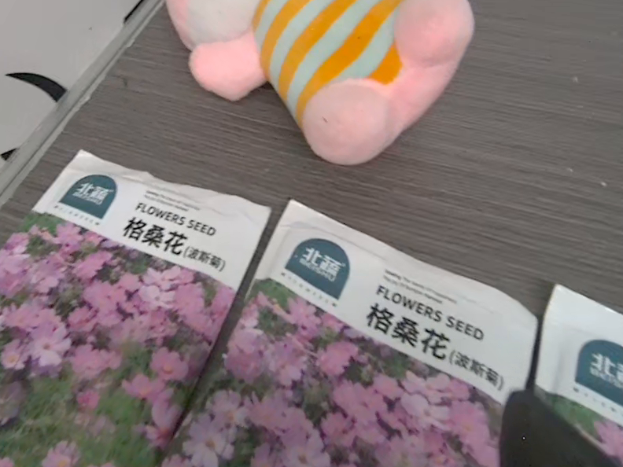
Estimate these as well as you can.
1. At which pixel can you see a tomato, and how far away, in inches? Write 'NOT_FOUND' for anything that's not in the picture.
NOT_FOUND
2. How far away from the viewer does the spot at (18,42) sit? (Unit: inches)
12.4in
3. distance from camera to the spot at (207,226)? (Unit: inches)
9.8in
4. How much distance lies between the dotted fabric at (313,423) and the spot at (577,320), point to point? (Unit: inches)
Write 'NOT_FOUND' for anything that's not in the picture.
NOT_FOUND
